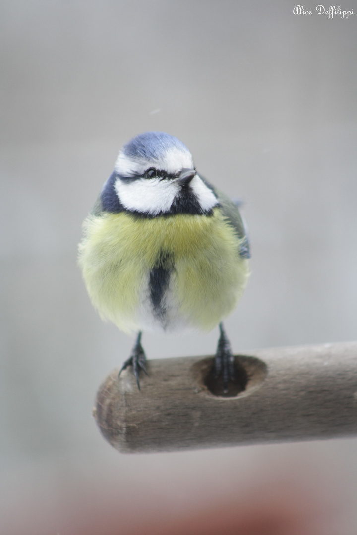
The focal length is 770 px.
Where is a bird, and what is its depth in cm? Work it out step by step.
Location: (164, 248)
Edges: (143, 133), (224, 390)
Size in the image = sqrt((224 - 143)**2 + (390 - 133)**2) = 269 px
Physical size ~ 8.7 cm
Depth = focal length * physical size / size in the image = 770 * 8.7 / 269 = 24.9 cm
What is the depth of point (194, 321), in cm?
26.0
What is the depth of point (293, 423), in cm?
23.5
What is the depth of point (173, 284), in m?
0.25
